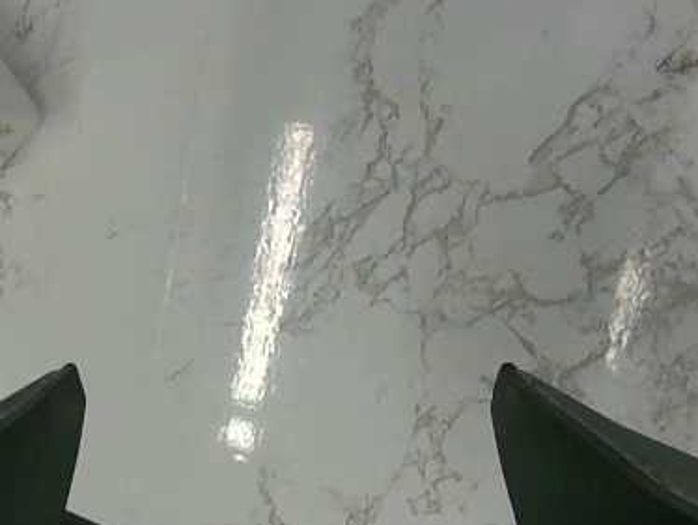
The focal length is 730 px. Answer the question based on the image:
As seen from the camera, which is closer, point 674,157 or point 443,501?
point 674,157

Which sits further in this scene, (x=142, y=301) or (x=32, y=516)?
(x=142, y=301)

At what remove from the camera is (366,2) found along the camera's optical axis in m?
0.256

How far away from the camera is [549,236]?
0.818 ft

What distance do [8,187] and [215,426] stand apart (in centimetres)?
13.4

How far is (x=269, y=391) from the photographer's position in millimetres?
280

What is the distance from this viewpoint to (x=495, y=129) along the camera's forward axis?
0.250 metres

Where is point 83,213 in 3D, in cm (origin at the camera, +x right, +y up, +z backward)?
(-10.9, 2.0, -29.2)

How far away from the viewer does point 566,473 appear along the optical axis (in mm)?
112

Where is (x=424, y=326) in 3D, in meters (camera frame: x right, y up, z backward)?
(0.027, -0.023, -0.263)

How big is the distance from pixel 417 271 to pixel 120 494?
0.160m

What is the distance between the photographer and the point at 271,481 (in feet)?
0.932

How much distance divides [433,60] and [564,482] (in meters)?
0.173

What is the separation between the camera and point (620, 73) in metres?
0.239

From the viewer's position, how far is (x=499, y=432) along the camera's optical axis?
149 mm

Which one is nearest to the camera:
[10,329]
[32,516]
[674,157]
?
[32,516]

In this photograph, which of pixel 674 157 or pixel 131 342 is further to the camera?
pixel 131 342

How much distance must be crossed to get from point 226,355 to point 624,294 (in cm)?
14.5

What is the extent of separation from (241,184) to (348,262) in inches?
1.98

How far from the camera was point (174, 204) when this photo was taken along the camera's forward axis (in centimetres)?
28.2

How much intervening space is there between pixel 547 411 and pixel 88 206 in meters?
0.225

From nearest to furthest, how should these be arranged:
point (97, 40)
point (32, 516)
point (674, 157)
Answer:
point (32, 516), point (674, 157), point (97, 40)

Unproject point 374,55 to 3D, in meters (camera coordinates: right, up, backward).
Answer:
(0.008, 0.072, -0.257)
